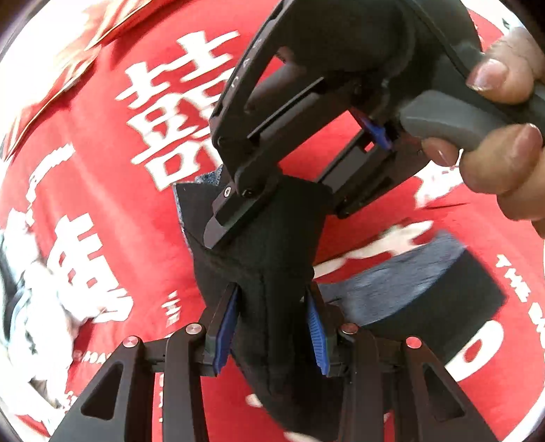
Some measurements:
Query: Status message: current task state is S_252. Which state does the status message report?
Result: S_252
Query: Work out how far the point at (452, 233) is from the camera's viewpoint. In cm, please. No need to be exact. Number only.
Result: 29
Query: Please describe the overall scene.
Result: A black mechanical gripper is positioned over dark, bunched fabric resting on a red surface with white printed characters. Part of a human hand is visible at the upper right, and crumpled white material lies along the left side.
Query: Looking at this photo, what's the depth of the point at (389, 210) (cm)? No need to be exact. Number only.
Result: 34
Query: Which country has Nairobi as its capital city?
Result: Kenya
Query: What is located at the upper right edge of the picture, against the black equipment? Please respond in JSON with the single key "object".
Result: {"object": "human hand"}
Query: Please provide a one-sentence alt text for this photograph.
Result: A black gripper hovers over dark fabric on a red surface printed with white characters.
Query: I want to know how far the point at (271, 290) is from the camera. In cm, please. No need to be exact. Number only.
Result: 10
